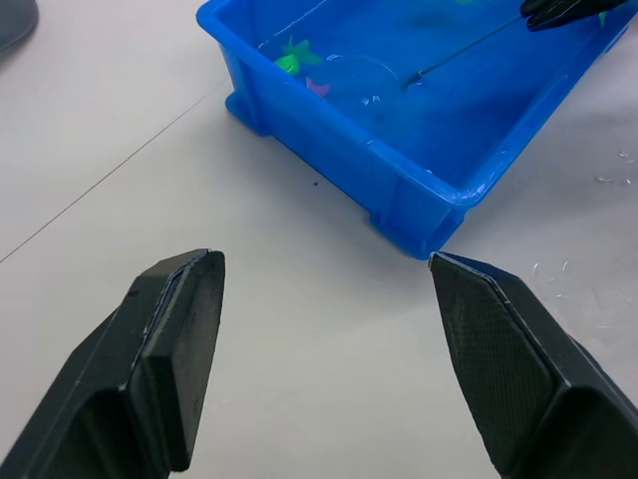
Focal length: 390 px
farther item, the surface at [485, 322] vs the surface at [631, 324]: The surface at [631, 324]
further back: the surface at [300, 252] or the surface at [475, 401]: The surface at [300, 252]
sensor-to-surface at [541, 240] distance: 23.8 centimetres
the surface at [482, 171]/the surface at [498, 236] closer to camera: The surface at [482, 171]
